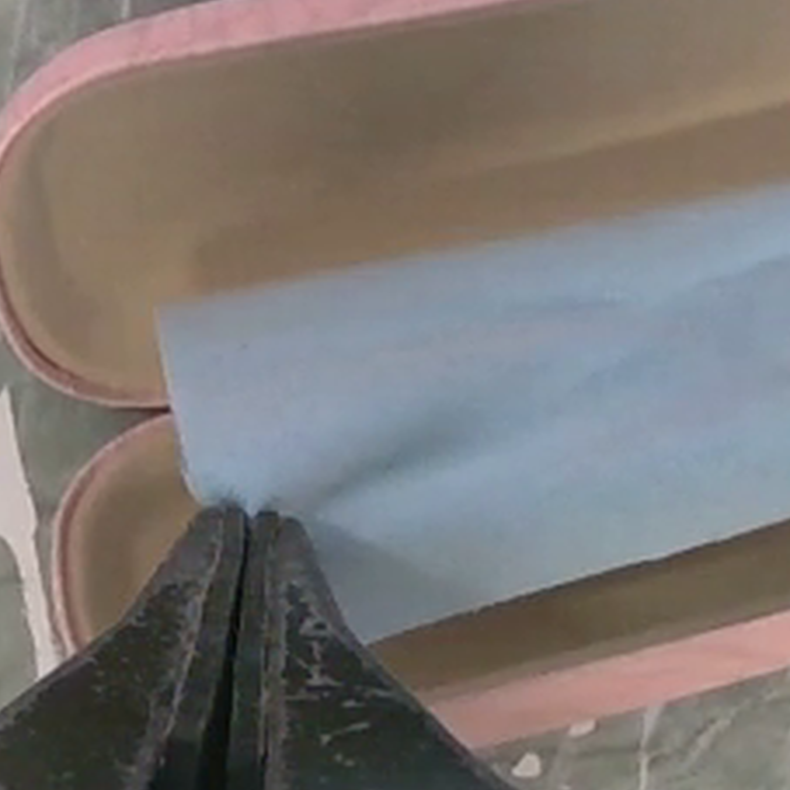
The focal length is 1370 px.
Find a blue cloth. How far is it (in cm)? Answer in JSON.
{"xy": [495, 422], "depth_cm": 15.1}
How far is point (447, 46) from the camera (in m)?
0.164
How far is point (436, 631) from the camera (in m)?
0.159
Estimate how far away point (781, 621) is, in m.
0.158
